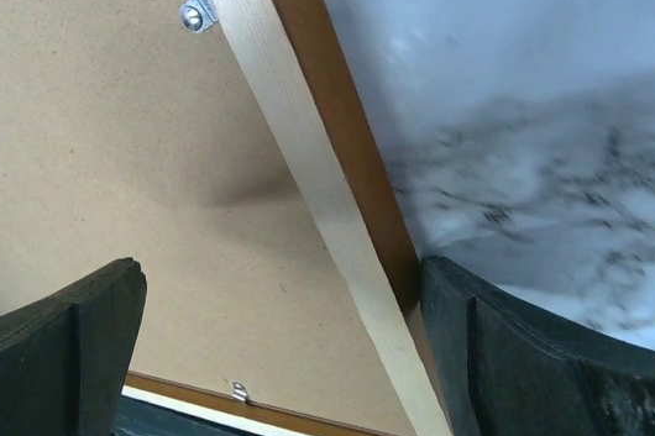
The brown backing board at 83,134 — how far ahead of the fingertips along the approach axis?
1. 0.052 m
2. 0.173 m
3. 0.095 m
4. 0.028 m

1. 0.052 m

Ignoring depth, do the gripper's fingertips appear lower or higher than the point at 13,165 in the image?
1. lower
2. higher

1. lower

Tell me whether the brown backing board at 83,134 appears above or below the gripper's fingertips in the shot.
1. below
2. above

2. above

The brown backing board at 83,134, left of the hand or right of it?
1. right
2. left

2. left

